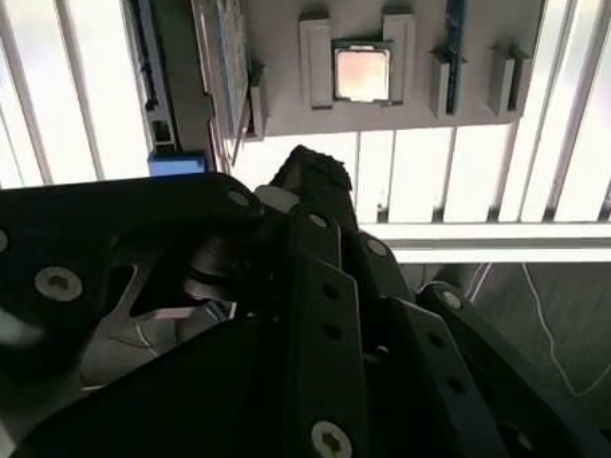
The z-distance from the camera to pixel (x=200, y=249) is 4.2 in.
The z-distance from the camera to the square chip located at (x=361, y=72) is 12.4 in.
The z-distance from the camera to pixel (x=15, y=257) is 2.8 in.
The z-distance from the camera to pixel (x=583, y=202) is 15.3 in.
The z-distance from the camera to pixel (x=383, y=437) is 3.2 in.
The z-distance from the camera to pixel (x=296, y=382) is 2.8 in.
